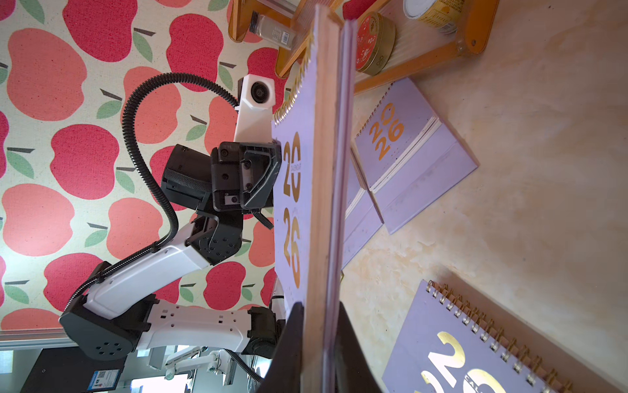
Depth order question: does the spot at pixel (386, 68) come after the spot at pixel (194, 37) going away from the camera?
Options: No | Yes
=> No
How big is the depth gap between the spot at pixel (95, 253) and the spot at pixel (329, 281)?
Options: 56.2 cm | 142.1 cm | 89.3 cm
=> 56.2 cm
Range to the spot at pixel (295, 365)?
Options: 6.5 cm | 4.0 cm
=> 6.5 cm
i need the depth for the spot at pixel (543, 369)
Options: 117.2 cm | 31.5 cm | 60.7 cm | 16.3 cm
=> 16.3 cm
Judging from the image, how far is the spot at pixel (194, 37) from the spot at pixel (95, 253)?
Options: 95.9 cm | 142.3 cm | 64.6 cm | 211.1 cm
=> 64.6 cm
